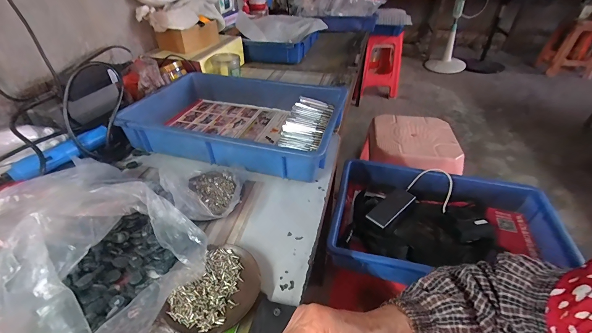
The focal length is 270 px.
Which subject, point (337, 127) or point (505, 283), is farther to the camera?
point (337, 127)

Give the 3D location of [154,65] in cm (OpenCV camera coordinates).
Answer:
(-34.7, -24.8, 67.7)

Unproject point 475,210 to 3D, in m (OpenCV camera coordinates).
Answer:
(0.413, 0.101, 0.633)

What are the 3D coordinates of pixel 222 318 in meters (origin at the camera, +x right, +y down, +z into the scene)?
(-0.083, 0.170, 0.307)

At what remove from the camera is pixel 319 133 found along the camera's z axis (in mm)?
577

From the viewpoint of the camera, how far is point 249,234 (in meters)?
0.41

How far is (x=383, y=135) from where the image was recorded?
0.94m

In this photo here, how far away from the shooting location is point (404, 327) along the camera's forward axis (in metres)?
0.25

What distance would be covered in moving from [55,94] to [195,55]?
1.311ft

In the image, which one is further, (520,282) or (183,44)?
(183,44)

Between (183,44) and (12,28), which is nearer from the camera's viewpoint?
(12,28)

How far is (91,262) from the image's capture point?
356 mm

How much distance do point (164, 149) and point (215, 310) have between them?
36.8 cm

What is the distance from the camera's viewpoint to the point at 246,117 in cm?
70.4

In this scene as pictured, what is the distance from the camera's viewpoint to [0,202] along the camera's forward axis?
1.095 ft

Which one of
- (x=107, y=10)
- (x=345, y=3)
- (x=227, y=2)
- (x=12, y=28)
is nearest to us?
(x=12, y=28)

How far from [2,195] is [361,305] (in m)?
0.72

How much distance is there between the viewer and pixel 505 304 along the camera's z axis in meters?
0.28

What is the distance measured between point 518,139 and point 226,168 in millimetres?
1741

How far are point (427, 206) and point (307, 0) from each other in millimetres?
1429

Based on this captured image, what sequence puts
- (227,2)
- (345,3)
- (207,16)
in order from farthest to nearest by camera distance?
(345,3)
(227,2)
(207,16)

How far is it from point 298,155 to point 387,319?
0.27 metres

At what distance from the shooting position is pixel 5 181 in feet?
1.42
